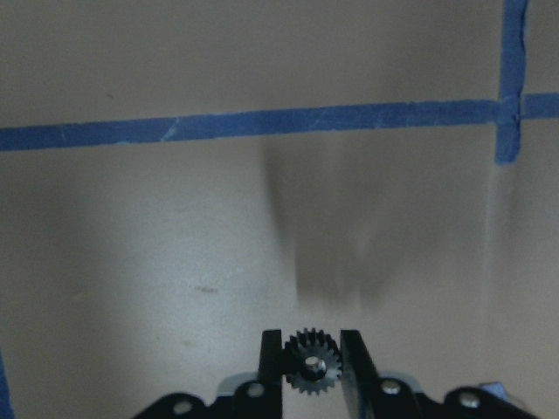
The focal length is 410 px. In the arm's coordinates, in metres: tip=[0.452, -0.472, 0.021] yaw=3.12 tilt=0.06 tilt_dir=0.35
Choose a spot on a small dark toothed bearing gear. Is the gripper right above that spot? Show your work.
Small dark toothed bearing gear: at (313, 362)
Going straight down, the gripper lands at: (311, 355)
Error right in the image ≈ 0.001 m
Error up in the image ≈ 0.001 m
Image right, in the arm's axes = (cos(yaw), sin(yaw)) = (cos(3.12), sin(3.12)) = (-1.000, 0.022)
Image up, in the arm's axes = (-sin(yaw), cos(yaw)) = (-0.022, -1.000)
Move = error right * image right + error up * image up = 0.001 * (-1.000, 0.022) + 0.001 * (-0.022, -1.000) = (-0.001, -0.001) m
New position = tip + move = (0.452, -0.472) + (-0.001, -0.001) = (0.451, -0.473) m
Distance to move = sqrt((-0.001)^2 + (-0.001)^2) = 0.001 m
Lined up (within 0.02 m)? 0.001 < 0.02, so yes
